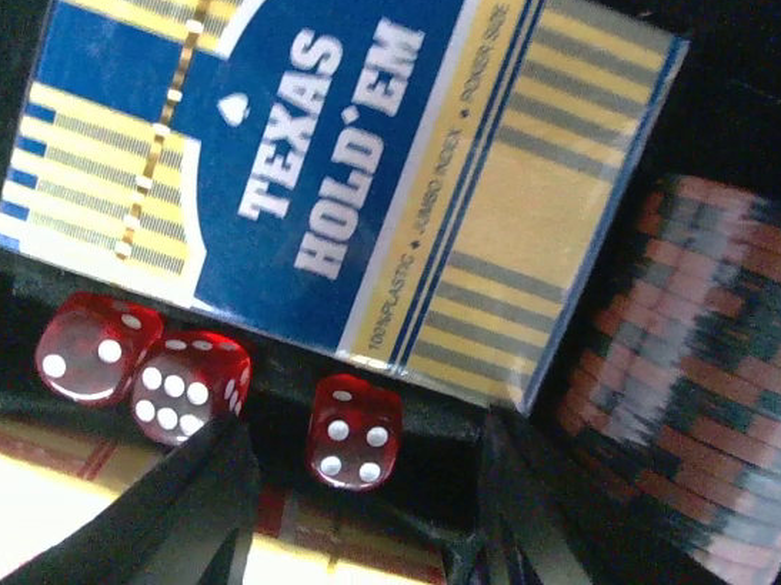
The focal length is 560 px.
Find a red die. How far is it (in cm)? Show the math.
Pixel: (356, 420)
Edge pixels: (344, 487), (364, 382)
Apparent size = sqrt((364 - 344)**2 + (487 - 382)**2) = 107 px
Physical size ~ 1.8 cm
Distance = focal length * physical size / apparent size = 560 * 1.8 / 107 = 9.4 cm
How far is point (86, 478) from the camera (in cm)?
9.1
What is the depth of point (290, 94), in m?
0.082
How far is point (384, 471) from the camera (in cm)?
9.6
